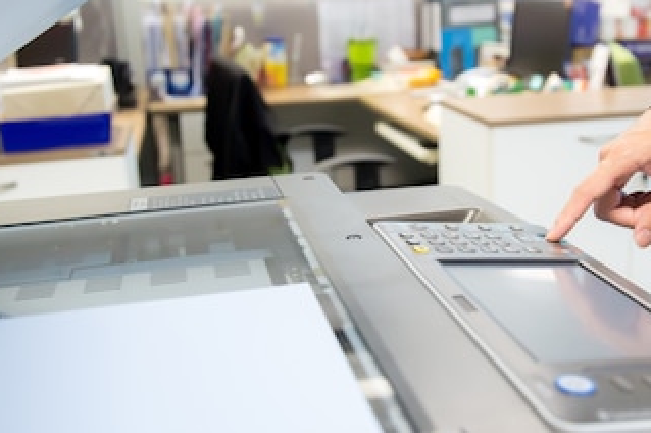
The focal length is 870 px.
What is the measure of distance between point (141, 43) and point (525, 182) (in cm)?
198

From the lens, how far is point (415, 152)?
272 cm

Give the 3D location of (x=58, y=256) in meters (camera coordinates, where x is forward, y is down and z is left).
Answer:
(0.76, 0.03, 0.22)

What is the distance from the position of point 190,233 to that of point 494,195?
1.44 m

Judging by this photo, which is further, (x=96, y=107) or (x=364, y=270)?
(x=96, y=107)

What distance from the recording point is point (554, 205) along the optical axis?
2151 millimetres

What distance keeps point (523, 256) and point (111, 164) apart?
5.80 ft

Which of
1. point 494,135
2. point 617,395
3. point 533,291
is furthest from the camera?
point 494,135

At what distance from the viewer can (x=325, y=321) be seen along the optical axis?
541mm

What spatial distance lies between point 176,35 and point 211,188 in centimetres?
280

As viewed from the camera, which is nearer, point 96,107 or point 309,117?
point 96,107

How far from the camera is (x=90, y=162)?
227 centimetres

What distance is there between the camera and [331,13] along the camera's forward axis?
3.81m

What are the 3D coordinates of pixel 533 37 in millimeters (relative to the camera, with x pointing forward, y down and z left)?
(3417, -714, -833)

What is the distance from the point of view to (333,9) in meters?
3.80

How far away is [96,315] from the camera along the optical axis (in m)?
0.57

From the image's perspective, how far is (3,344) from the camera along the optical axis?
0.54 m

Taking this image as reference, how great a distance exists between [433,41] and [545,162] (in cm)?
184

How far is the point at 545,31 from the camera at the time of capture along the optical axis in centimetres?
343

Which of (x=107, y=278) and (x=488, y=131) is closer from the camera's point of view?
(x=107, y=278)

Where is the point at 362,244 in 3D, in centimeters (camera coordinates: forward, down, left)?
(69, 2, -3)

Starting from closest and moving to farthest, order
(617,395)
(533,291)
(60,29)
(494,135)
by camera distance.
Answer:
(617,395), (533,291), (494,135), (60,29)

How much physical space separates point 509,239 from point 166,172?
304 centimetres
